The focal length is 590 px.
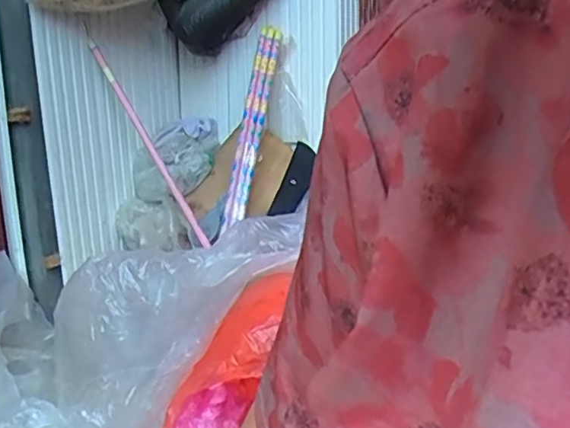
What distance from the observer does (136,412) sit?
3.244 feet

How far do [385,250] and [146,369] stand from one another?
3.079ft

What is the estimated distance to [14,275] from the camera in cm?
121.6

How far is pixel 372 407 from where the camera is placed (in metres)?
0.177

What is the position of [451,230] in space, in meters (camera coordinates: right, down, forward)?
(0.048, 0.005, 0.172)

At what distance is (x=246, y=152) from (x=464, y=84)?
1.191 metres

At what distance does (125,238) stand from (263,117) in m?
0.434

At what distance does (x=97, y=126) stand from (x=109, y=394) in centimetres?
60.2

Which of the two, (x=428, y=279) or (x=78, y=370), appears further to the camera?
(x=78, y=370)

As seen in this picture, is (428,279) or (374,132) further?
(374,132)

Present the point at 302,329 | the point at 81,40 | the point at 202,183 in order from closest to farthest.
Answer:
the point at 302,329 → the point at 81,40 → the point at 202,183

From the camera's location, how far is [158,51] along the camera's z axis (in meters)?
1.433

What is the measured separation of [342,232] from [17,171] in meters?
1.124

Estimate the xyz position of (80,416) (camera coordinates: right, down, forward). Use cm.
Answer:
(-35.1, 34.6, 101.2)

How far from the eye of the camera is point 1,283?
1176 mm

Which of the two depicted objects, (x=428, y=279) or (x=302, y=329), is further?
(x=302, y=329)

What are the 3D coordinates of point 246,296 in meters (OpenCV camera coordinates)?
(-0.063, 0.134, 0.965)

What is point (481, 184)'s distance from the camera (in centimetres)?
17.3

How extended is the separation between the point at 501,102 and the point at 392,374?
0.085 m

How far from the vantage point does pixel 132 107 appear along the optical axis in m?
1.383

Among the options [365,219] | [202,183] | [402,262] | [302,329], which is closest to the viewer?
[402,262]

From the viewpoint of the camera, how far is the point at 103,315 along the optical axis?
3.222 feet

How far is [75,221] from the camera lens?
50.89 inches
